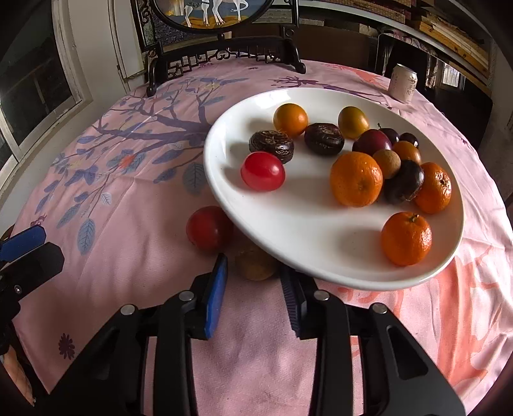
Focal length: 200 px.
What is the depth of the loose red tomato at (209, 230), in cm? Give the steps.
Physical size: about 3.0 cm
Opposite edges: (194, 211), (224, 248)
Size in the image = sqrt((224 - 194)^2 + (248 - 211)^2) = 48 px
Distance = focal length * physical size / size in the image = 200 * 3.0 / 48 = 12.5 cm
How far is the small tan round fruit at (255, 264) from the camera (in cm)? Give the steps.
Physical size: about 2.3 cm
Opposite edges: (239, 253), (271, 276)
Size in the image = sqrt((271 - 239)^2 + (276 - 253)^2) = 39 px
Distance = focal length * physical size / size in the image = 200 * 2.3 / 39 = 11.8 cm
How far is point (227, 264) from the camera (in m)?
0.115
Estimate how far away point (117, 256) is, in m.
0.131
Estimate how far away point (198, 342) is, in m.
0.096
